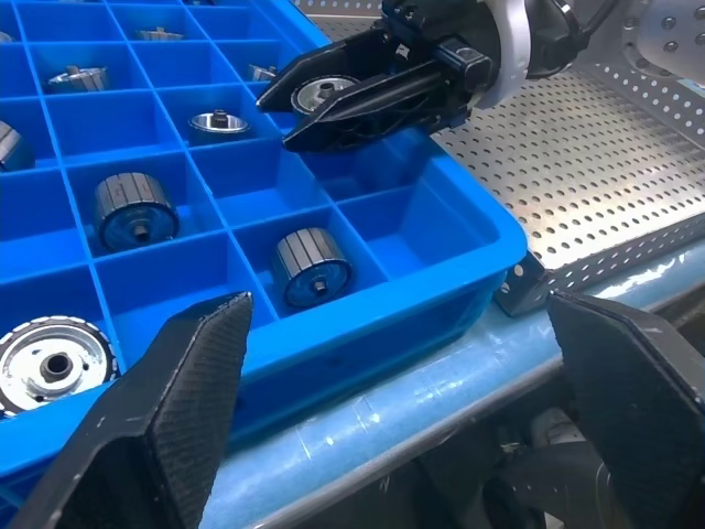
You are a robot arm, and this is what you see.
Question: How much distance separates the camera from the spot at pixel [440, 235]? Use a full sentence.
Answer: The depth of the spot at pixel [440, 235] is 23.3 cm.

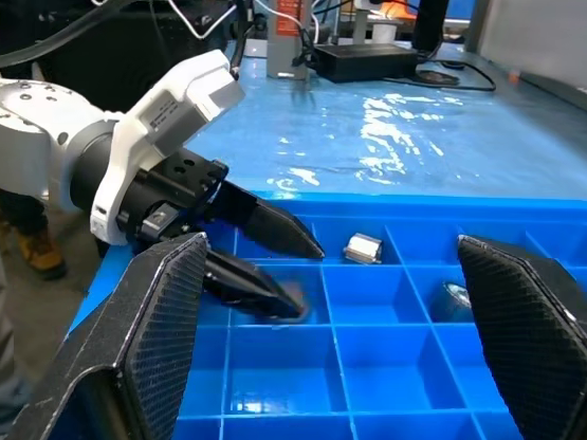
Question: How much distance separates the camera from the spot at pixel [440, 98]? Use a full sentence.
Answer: The depth of the spot at pixel [440, 98] is 76.1 cm.

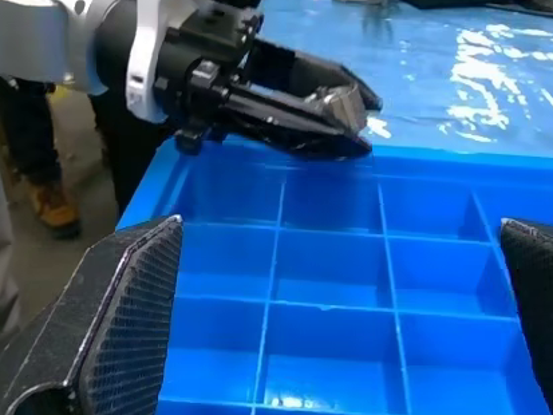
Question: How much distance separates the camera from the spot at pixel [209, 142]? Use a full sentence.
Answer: The depth of the spot at pixel [209, 142] is 28.4 cm.

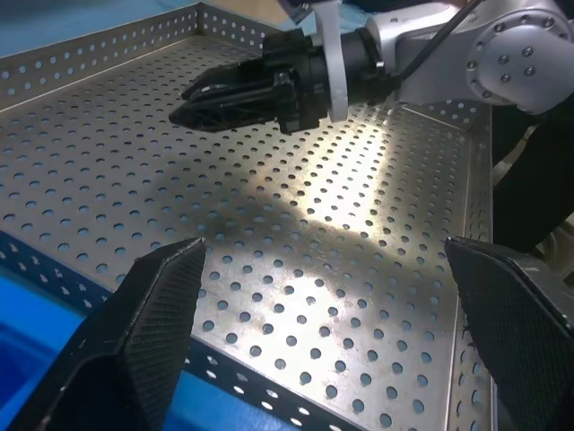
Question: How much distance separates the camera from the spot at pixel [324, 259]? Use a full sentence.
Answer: The depth of the spot at pixel [324, 259] is 25.2 cm.

